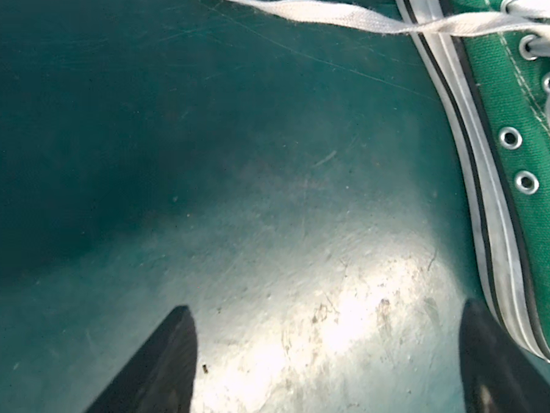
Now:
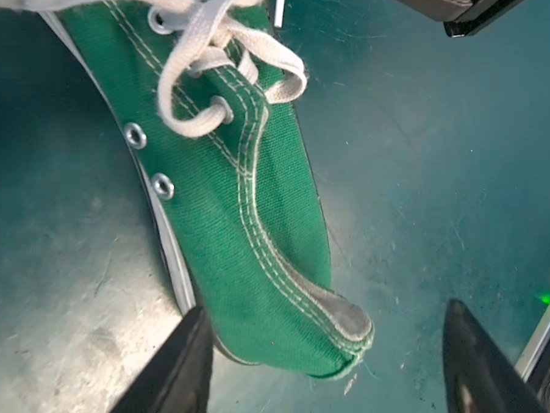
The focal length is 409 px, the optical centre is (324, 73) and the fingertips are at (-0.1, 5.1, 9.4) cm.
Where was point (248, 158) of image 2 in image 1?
out of view
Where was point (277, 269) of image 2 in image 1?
out of view
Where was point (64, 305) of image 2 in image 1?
[410, 271]
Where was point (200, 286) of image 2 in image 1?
[540, 275]
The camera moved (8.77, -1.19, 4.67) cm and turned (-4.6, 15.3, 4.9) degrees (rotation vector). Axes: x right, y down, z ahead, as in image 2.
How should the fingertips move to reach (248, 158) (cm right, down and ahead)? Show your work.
Match in image 1: out of view, so can't triangulate
Depth ≈ 13.5 cm
Right of the camera ≈ -2.5 cm
Down from the camera ≈ 2.6 cm
From the fingertips = (right, down, depth) − fingertips = (-2.5, 2.6, 13.5) − (-0.1, 5.1, 9.4) = (-2.4, -2.5, 4.1) cm
Between the fingers? no
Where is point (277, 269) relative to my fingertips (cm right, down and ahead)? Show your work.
Match in image 1: out of view, so can't triangulate
Depth ≈ 14.4 cm
Right of the camera ≈ -1.7 cm
Down from the camera ≈ 6.4 cm
From the fingertips = (right, down, depth) − fingertips = (-1.7, 6.4, 14.4) − (-0.1, 5.1, 9.4) = (-1.6, 1.3, 5.0) cm
Between the fingers? no
